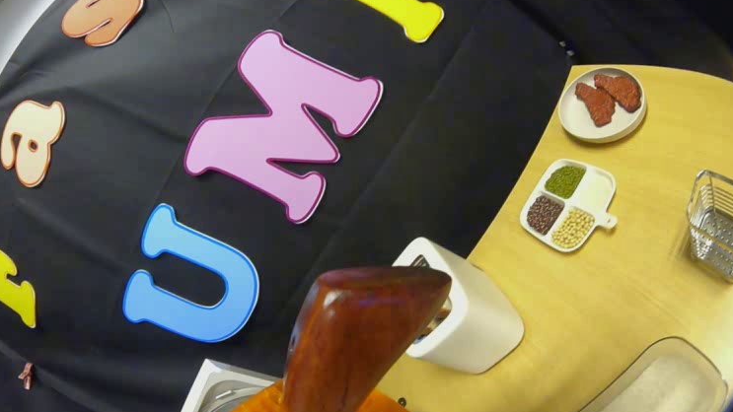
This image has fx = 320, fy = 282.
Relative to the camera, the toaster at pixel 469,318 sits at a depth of 15 in.
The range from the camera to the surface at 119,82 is 19 in.
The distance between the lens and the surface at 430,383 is 21 in.
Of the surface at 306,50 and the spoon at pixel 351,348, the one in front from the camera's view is the spoon at pixel 351,348.
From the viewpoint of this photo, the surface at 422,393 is 21 in away.
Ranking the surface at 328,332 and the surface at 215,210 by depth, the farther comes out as the surface at 215,210.
